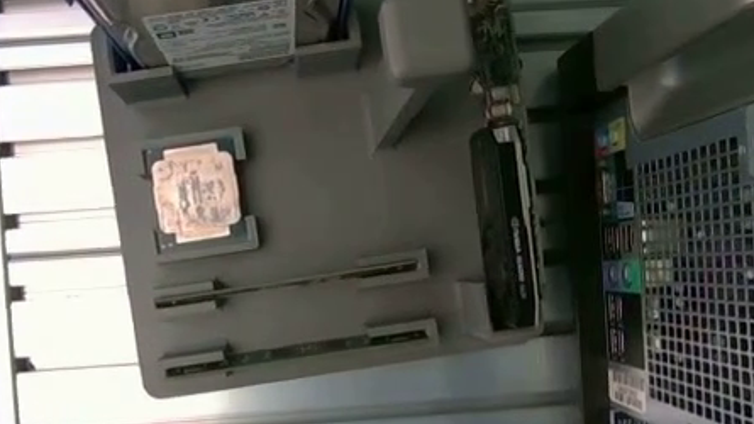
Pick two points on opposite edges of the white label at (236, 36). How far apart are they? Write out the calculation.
Real size ≈ 6.2 cm
Endpoints: (158, 48), (296, 28)
Size in the image = √((296 - 158)² + (48 - 28)²) = 139 px
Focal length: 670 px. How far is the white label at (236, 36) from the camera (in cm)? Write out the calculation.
Depth = focal length × real size / size in the image = 670 × 6.2 / 139 = 29.9 cm
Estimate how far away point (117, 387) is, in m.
0.371
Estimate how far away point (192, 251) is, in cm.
35.1
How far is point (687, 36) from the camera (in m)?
0.241
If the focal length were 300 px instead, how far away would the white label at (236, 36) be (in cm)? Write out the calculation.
Depth = focal length × real size / size in the image = 300 × 6.2 / 139 = 13.4 cm
